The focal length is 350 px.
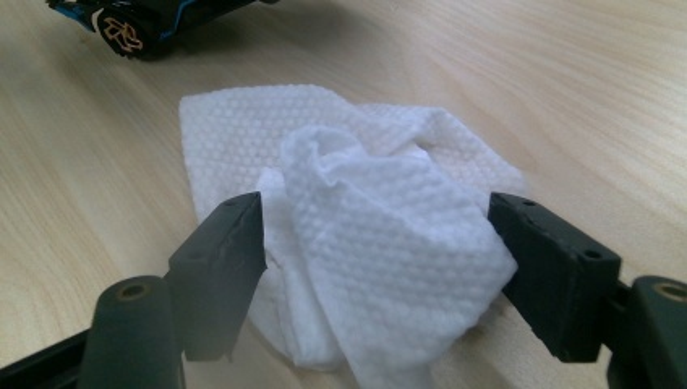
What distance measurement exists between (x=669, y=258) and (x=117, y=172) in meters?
0.194

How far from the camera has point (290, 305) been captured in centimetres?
8.7

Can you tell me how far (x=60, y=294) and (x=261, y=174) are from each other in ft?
0.247

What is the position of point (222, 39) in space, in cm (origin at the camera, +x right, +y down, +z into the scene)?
(-6.0, -7.7, 17.4)

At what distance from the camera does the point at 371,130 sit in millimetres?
117

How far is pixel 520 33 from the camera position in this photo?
0.168 metres

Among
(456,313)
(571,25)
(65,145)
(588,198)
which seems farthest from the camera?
(571,25)

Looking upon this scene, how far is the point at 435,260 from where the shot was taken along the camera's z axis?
77 mm

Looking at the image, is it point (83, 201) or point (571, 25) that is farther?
point (571, 25)

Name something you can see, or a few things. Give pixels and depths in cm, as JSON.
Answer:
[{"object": "crumpled white wipe", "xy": [381, 219], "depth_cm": 8.2}]

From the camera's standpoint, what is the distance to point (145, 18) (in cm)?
15.1

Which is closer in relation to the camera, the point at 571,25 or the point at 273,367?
the point at 273,367

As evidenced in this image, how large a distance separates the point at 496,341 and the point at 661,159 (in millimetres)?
97

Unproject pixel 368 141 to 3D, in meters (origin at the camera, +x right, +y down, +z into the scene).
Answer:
(0.008, -0.017, 0.116)

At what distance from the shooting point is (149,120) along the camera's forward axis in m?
0.148

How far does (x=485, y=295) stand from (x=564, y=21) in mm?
162

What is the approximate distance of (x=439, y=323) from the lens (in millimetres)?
76

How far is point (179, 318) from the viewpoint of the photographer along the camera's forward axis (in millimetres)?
65
